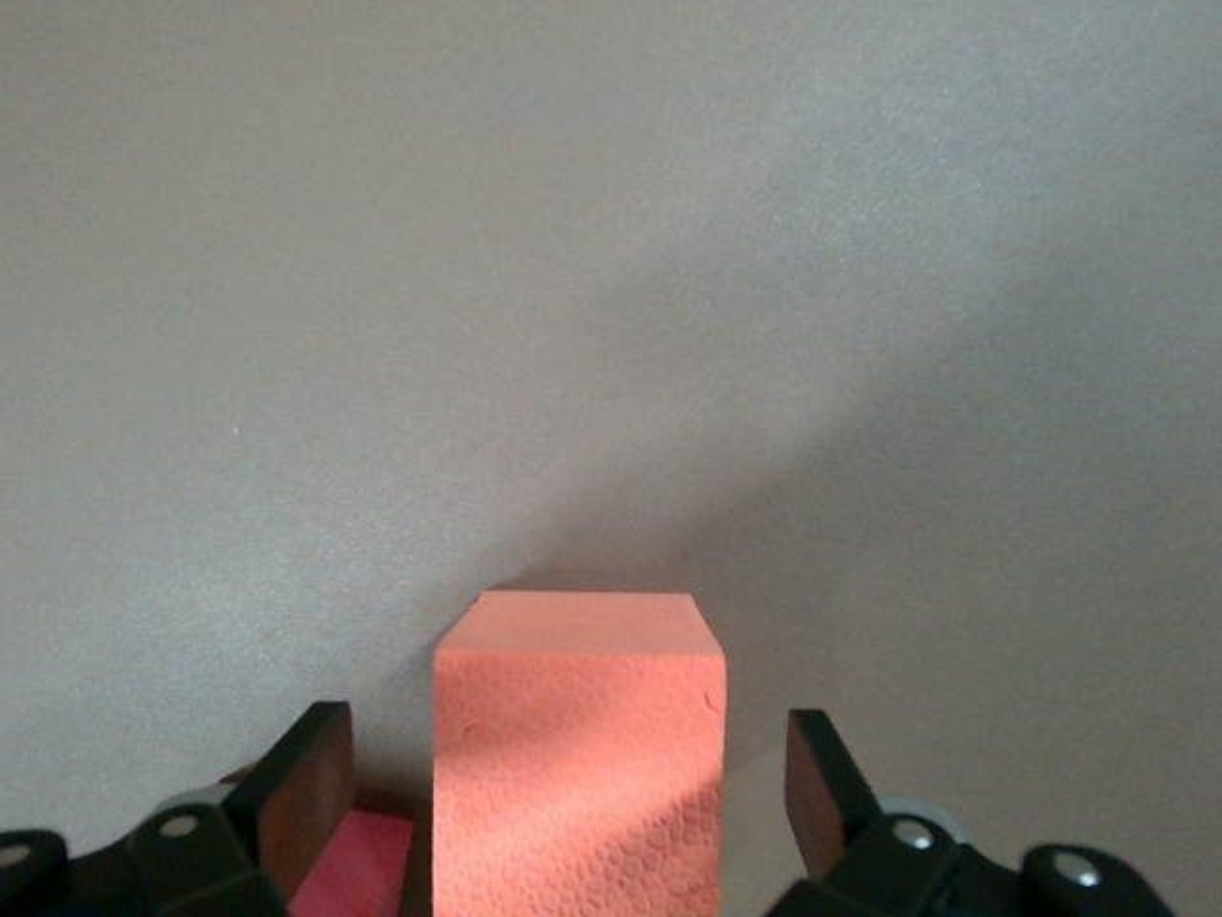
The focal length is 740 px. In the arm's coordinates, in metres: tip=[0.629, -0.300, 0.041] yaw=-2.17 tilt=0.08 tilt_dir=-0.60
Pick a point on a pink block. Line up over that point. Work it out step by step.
Pink block: pixel (579, 740)
Where the gripper would land: (570, 746)
Error right in the picture ≈ 0.004 m
Error up in the picture ≈ 0.007 m
Picture right, in the arm's axes = (cos(yaw), sin(yaw)) = (cos(-2.17), sin(-2.17)) = (-0.564, -0.826)
Picture up, in the arm's axes = (-sin(yaw), cos(yaw)) = (0.826, -0.564)
Move = error right * picture right + error up * picture up = 0.004 * (-0.564, -0.826) + 0.007 * (0.826, -0.564) = (0.004, -0.007) m
Target = tip + move = (0.629, -0.300) + (0.004, -0.007) = (0.633, -0.307) m
Length of the move = sqrt(0.004^2 + (-0.007)^2) = 0.008 m
Lined up before moving (within 0.02 m)? 0.008 < 0.02, so yes
